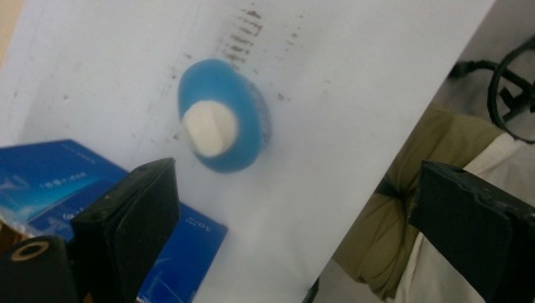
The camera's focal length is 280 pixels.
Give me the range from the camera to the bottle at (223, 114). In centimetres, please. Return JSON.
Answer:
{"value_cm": 15.9}
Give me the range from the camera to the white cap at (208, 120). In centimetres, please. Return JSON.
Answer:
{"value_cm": 15.4}
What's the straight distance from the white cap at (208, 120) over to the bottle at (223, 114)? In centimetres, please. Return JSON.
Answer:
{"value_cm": 1.0}
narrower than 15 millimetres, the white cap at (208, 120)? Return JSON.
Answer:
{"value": false}
